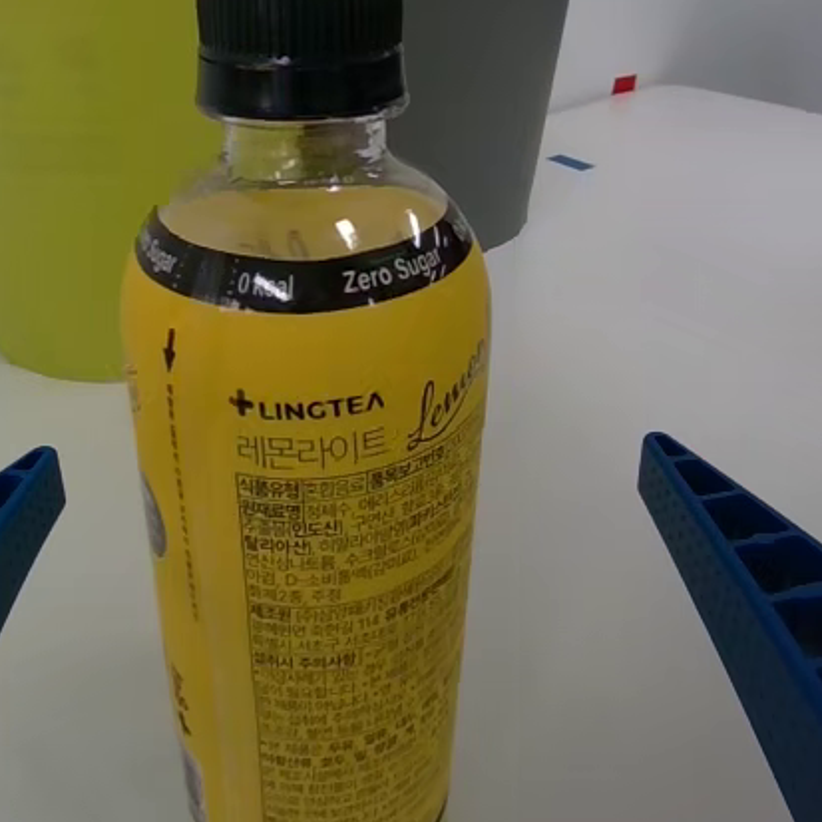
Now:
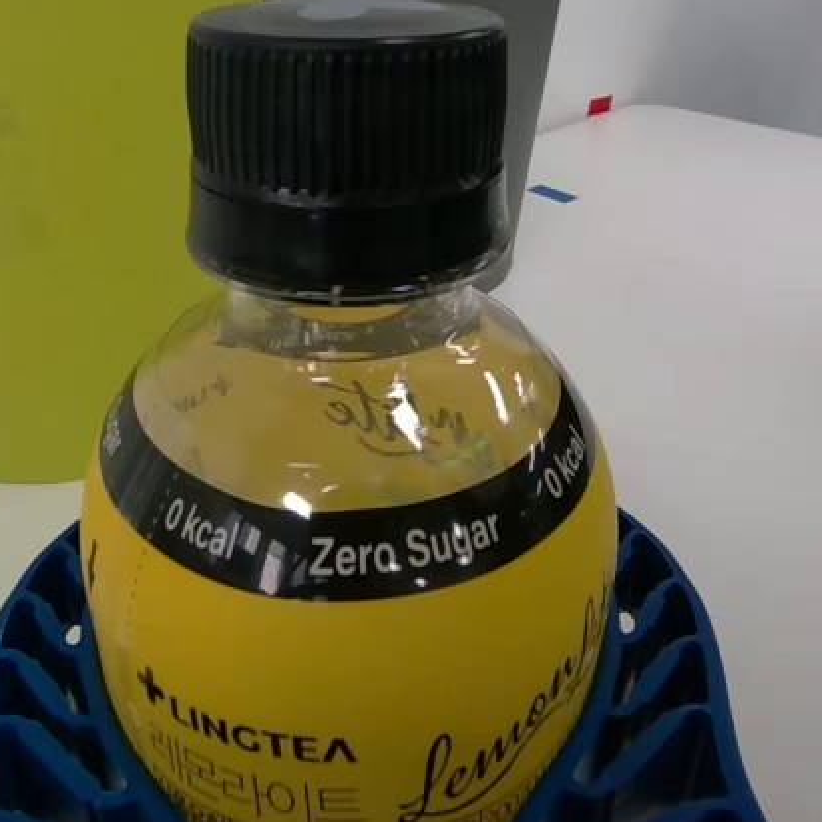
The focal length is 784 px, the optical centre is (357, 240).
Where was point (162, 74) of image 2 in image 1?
hidden
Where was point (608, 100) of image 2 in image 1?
[632, 79]
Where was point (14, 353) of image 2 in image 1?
[86, 264]
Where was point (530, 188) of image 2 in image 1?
[547, 155]
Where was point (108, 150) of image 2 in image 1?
[169, 91]
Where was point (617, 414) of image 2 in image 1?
[608, 346]
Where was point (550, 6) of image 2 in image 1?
out of view
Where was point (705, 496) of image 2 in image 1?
[678, 411]
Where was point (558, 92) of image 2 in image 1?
[583, 70]
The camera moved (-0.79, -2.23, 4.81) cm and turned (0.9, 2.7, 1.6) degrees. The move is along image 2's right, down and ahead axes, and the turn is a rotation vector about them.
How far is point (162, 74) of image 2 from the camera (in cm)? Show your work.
In image 1: hidden, so can't triangulate
Depth ≈ 26.1 cm
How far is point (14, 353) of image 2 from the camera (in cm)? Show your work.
In image 1: (86, 264)
Lens distortion: small
Without the rotation = (86, 264) rotated by (-0.9, -2.7, -1.6) degrees = (45, 285)
Shift in y = 285 - 353 = -68 px
Pixels from centre = 285 - 240 = 45 px
Depth = (focal length * move down - pixels from centre * move ahead) / shift = (784 * (-2.23) - 45 * 4.81) / (-68) = (-1748.32 - 216.45) / (-68) = -1964.77 / (-68) = 28.9 cm
